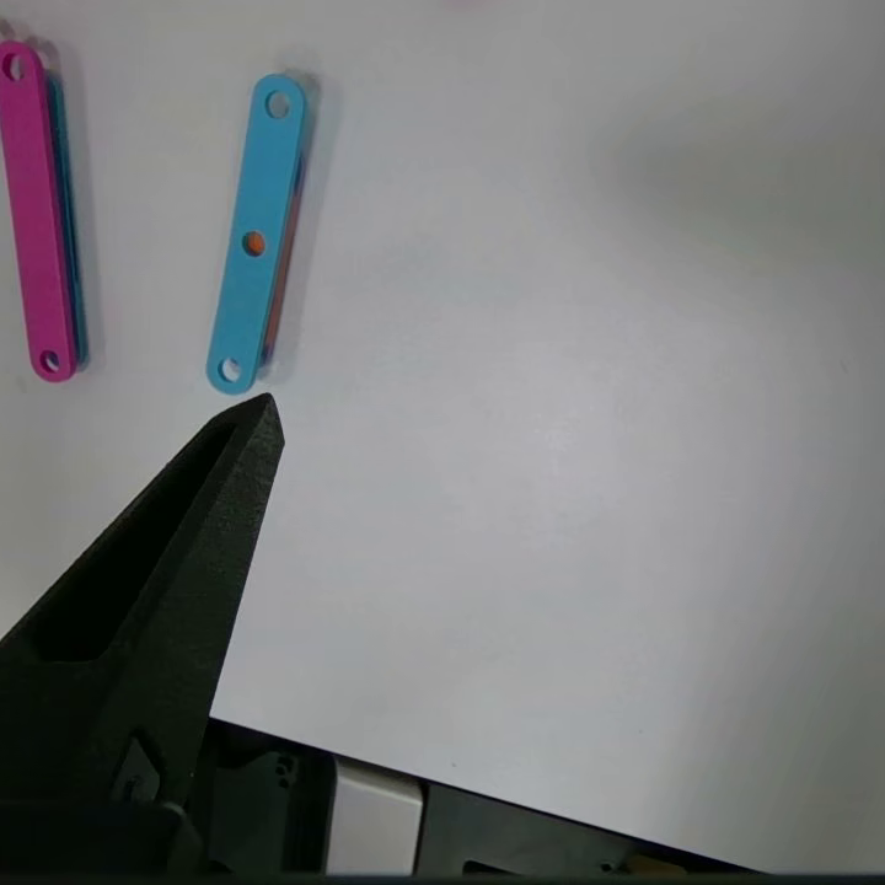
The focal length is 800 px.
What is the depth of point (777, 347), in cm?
28.4
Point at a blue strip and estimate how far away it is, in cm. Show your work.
Position in the image: (272, 149)
Opposite edges: (232, 392), (285, 77)
Span in the image = √((285 − 232)² + (392 − 77)²) = 319 px
Physical span ≈ 11.8 cm
Depth = focal length × physical span / span in the image = 800 × 11.8 / 319 = 29.6 cm
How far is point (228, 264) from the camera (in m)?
0.303
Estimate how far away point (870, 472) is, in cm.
28.9
